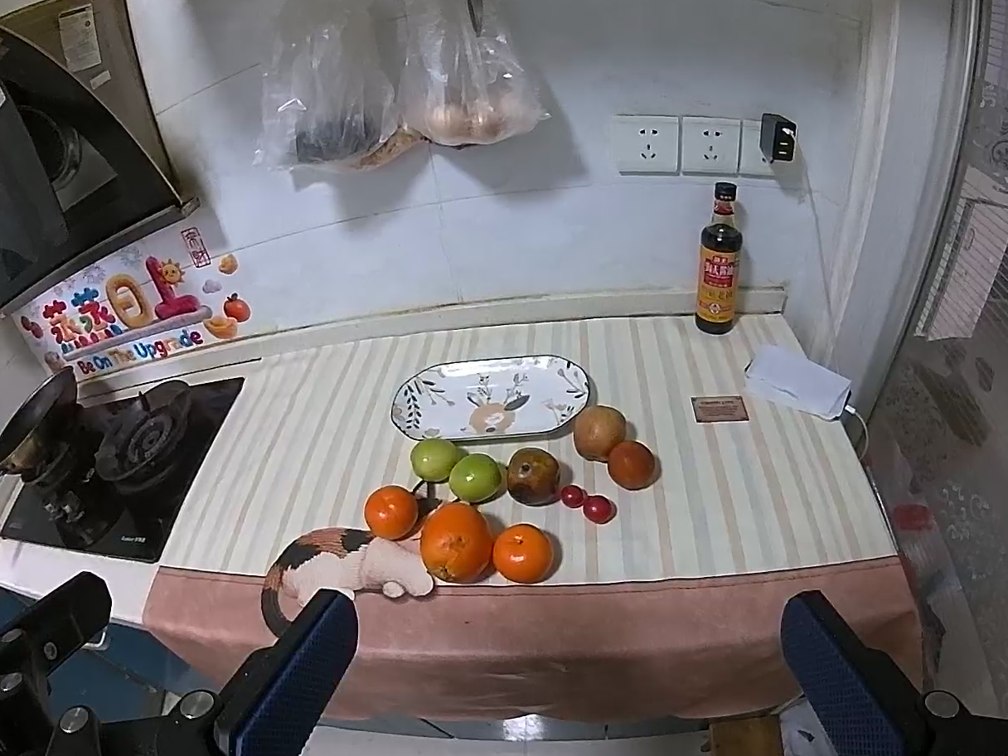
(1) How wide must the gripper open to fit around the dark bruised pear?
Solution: approx. 2.4 inches
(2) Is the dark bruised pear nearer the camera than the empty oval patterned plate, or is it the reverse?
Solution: the dark bruised pear
